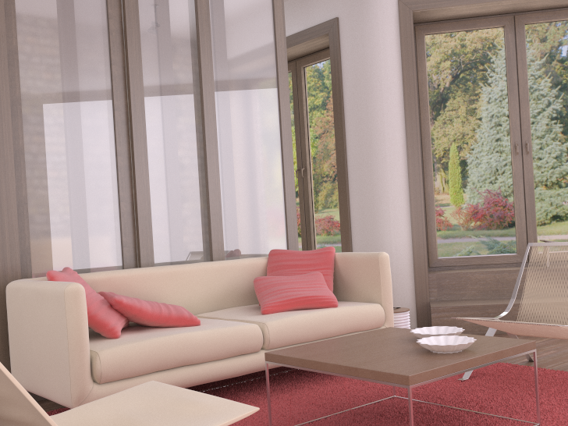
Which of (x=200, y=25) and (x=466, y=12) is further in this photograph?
(x=466, y=12)

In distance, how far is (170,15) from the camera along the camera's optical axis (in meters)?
4.84

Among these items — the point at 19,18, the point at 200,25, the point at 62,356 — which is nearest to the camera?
the point at 62,356

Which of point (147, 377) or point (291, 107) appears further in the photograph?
point (291, 107)

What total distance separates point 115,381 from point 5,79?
1.92 metres

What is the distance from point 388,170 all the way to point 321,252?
5.17 feet

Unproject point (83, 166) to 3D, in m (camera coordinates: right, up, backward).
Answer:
(-1.28, 0.29, -4.42)

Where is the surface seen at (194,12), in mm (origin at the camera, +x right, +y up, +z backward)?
(-635, 1422, -4973)

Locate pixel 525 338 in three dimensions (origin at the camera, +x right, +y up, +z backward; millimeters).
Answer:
(1845, -956, -5240)

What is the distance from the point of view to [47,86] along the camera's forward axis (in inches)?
170

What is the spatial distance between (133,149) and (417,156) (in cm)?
257

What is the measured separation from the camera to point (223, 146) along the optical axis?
5005 millimetres

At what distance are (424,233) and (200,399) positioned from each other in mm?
3950

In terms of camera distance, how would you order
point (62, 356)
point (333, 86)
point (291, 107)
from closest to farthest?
point (62, 356), point (333, 86), point (291, 107)

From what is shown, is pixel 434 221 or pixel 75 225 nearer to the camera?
pixel 75 225

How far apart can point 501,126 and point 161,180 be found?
3236 mm

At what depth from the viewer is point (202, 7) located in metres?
4.94

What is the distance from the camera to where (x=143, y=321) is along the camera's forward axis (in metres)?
3.71

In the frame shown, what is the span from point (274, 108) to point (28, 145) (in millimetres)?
1885

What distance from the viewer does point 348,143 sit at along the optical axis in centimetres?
644

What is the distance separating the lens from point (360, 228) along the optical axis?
6346 mm

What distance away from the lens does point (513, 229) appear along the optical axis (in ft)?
20.4

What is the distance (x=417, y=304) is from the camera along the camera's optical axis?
5.98m
